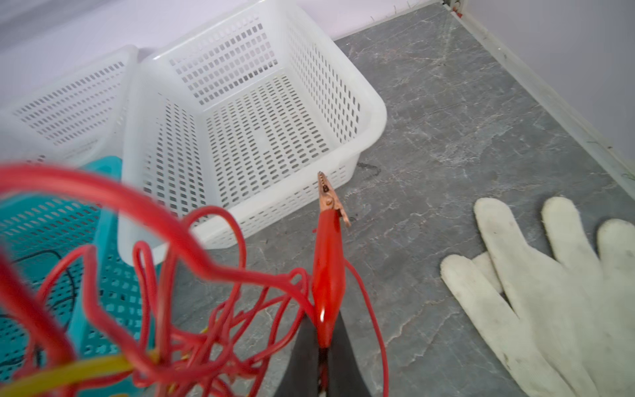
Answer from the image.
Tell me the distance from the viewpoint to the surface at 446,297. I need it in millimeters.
About 210 mm
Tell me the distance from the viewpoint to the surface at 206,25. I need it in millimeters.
About 358 mm
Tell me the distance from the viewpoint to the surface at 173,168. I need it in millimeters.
About 292 mm
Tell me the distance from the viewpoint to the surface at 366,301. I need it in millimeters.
About 222 mm
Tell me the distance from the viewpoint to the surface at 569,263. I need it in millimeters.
About 191 mm
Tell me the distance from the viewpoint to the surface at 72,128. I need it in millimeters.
About 471 mm
